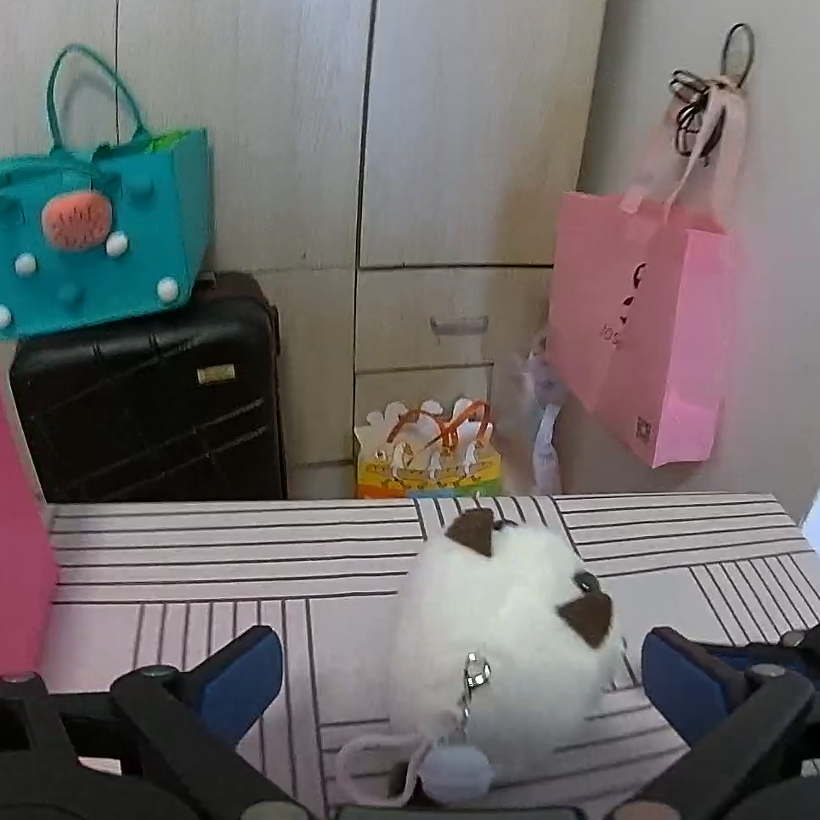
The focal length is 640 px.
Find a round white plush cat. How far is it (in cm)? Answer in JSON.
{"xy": [499, 641], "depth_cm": 17.2}
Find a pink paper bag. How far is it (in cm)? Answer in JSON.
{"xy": [643, 336], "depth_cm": 65.9}
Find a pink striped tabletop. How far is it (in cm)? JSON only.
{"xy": [244, 557], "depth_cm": 27.1}
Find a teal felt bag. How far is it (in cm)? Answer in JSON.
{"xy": [82, 234], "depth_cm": 57.6}
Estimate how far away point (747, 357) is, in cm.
60.3
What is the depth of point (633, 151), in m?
0.788
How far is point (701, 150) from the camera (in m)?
0.575
